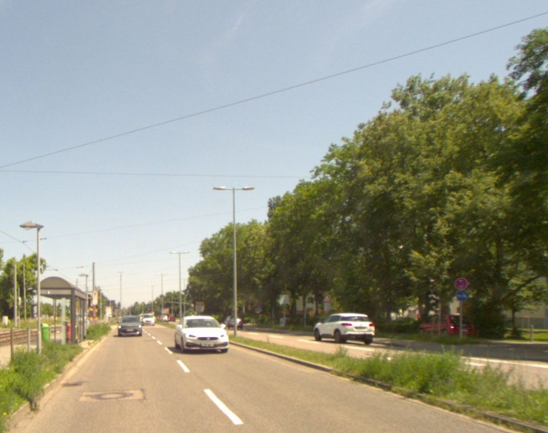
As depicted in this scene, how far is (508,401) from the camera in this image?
24.2 ft

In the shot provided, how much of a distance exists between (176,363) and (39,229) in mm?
6024

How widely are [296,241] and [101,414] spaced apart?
50.9 meters

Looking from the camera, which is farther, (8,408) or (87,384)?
(87,384)

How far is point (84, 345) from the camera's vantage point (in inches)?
777

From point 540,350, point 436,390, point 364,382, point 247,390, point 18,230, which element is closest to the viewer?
point 436,390

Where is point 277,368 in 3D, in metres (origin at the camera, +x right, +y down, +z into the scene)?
(0.10, 4.26, 13.34)

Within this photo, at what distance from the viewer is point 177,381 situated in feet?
34.3

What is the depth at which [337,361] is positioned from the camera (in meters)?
13.8

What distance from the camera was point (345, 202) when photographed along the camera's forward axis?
43857mm

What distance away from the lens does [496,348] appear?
24.4 m

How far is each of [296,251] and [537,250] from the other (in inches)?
1129

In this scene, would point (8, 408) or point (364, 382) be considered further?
point (364, 382)

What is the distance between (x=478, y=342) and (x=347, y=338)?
22.1 ft

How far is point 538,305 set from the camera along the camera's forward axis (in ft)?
173

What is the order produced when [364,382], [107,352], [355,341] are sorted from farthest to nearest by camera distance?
[355,341], [107,352], [364,382]

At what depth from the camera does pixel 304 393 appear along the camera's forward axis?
365 inches

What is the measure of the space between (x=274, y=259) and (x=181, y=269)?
13.7 m

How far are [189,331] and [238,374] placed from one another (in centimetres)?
702

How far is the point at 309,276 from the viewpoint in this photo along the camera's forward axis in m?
48.3

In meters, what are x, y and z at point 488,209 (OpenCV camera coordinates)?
(10.96, 0.05, 30.95)

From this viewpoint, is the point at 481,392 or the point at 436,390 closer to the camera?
the point at 481,392

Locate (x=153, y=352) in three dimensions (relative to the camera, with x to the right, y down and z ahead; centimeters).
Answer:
(-475, 534, 1785)
